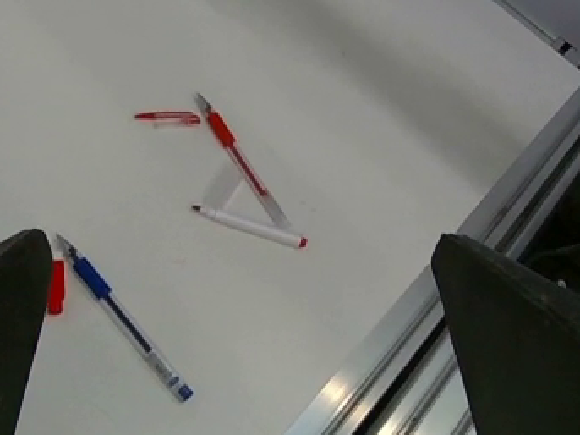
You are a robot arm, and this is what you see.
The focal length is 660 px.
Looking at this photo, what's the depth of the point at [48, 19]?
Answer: Approximately 21 in.
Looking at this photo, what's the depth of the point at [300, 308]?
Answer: Approximately 19 in.
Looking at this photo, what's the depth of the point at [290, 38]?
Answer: Approximately 24 in.
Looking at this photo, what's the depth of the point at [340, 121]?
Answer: Approximately 23 in.
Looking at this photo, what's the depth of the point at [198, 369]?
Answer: Approximately 17 in.
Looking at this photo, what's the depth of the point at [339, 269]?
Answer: Approximately 20 in.
